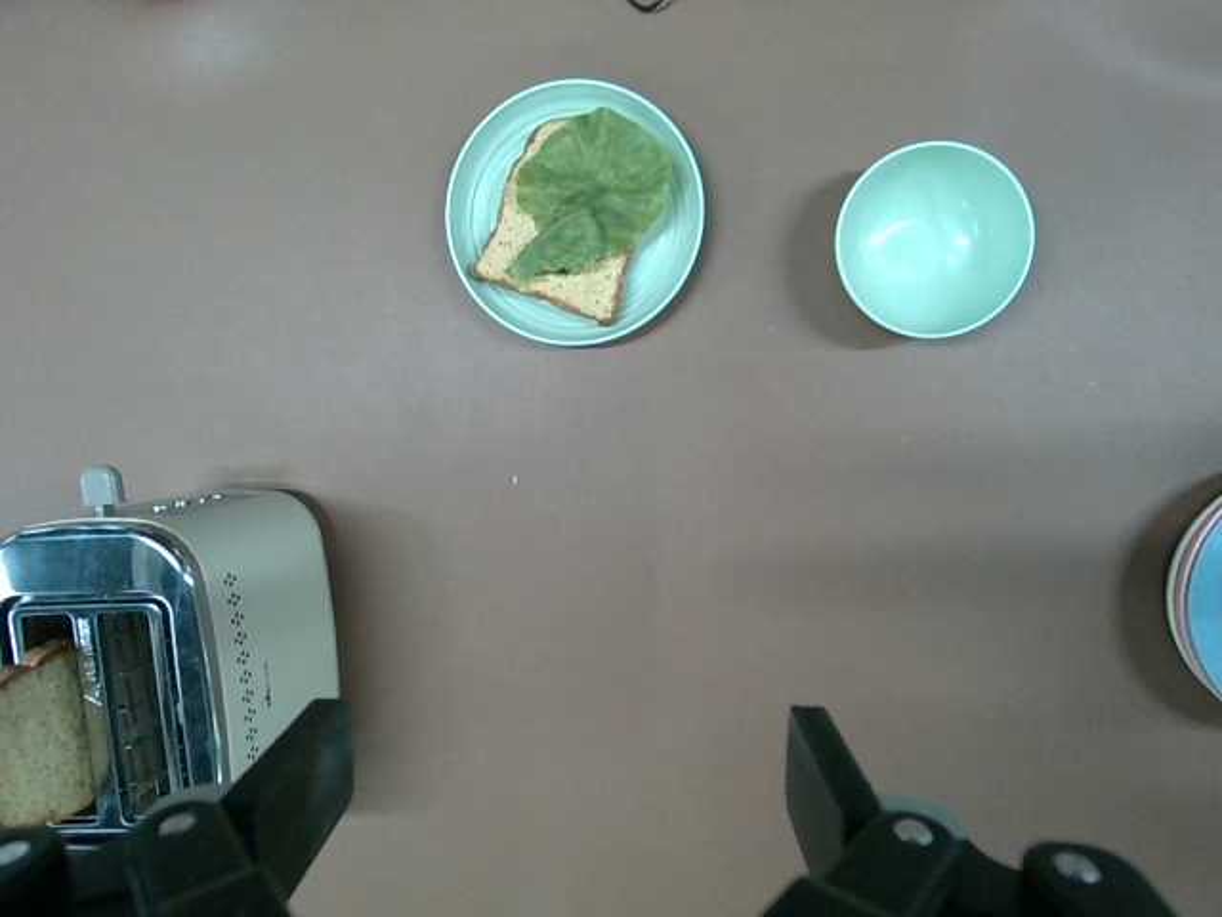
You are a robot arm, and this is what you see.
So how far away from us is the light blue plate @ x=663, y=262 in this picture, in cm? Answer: about 57.5 cm
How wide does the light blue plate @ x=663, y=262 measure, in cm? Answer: about 20.0 cm
